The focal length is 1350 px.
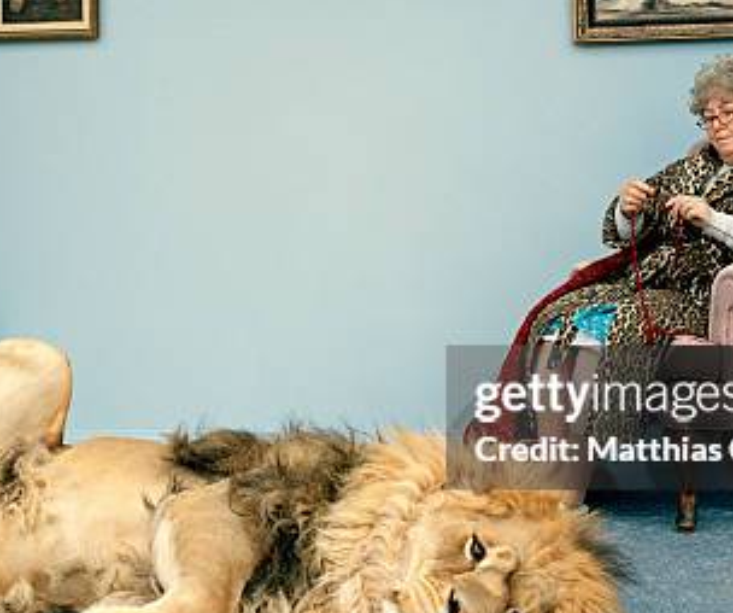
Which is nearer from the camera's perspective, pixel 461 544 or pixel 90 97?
pixel 461 544

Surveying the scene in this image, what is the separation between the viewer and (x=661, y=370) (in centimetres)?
338

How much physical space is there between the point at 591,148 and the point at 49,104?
1.83 metres

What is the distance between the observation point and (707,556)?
2985mm

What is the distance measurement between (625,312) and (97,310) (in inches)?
75.1

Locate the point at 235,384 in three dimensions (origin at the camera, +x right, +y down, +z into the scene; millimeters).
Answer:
(-441, 261, 4532)

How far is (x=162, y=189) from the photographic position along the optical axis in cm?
453

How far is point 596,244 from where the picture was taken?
444 centimetres

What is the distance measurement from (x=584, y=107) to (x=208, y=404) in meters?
1.59

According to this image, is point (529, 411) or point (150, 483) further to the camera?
point (529, 411)

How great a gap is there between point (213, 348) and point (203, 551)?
8.73 feet

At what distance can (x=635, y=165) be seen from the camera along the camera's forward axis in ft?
14.5

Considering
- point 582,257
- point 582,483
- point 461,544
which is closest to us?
point 461,544

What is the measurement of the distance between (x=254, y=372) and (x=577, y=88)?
1428 millimetres

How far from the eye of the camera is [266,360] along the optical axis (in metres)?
4.53

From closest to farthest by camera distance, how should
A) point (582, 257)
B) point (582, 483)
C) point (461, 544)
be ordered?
point (461, 544) < point (582, 483) < point (582, 257)

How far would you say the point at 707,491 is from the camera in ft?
12.5

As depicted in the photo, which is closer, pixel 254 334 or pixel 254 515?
pixel 254 515

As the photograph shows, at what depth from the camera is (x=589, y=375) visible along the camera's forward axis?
3460mm

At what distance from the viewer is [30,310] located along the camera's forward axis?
4.55 meters

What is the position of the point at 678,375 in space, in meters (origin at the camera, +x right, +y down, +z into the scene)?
(0.77, 0.17, 3.39)

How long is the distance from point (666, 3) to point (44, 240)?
2.22 metres

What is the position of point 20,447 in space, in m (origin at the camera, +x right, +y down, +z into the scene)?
(-0.58, 0.24, 2.25)
